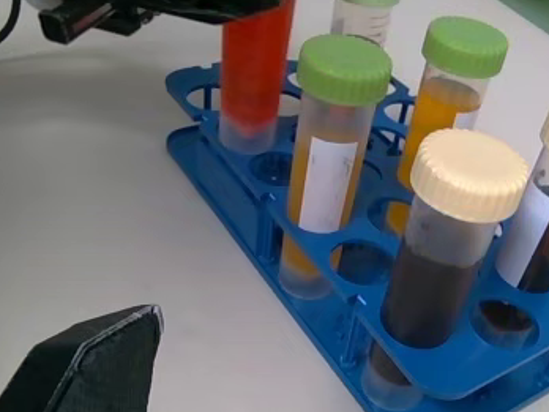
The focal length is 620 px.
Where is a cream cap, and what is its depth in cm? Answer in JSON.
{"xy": [467, 174], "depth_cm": 17.9}
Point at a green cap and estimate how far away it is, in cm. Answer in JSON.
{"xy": [467, 48], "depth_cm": 24.5}
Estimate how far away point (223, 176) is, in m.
0.31
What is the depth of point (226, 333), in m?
0.28
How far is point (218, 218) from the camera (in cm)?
32.7
